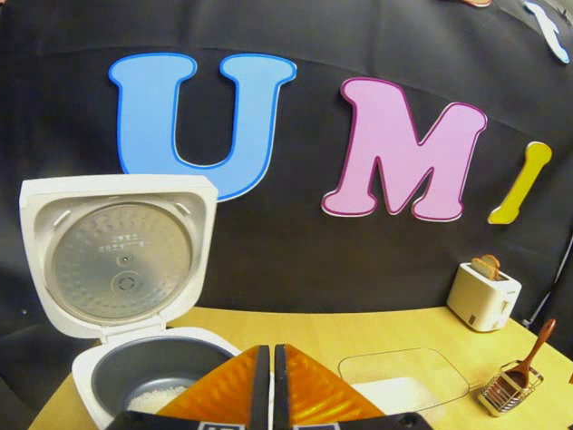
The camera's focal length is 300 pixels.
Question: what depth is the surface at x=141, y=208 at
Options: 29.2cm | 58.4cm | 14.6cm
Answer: 29.2cm

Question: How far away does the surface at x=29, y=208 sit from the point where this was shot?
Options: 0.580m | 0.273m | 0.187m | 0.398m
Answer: 0.187m

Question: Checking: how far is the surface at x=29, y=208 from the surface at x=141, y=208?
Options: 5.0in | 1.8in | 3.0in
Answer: 5.0in

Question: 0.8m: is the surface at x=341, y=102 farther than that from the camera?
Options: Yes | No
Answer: No

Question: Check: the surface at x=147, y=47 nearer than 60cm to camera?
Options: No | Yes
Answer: Yes

